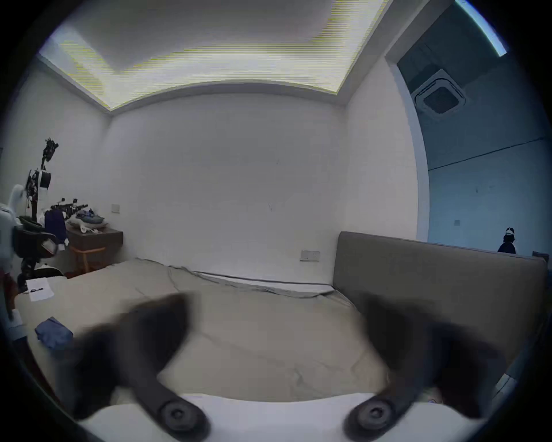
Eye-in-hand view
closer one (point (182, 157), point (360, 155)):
point (360, 155)
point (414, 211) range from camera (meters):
0.63
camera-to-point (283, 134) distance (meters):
1.38
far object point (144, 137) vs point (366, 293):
point (144, 137)
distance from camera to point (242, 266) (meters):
1.39
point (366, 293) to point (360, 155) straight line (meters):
1.04
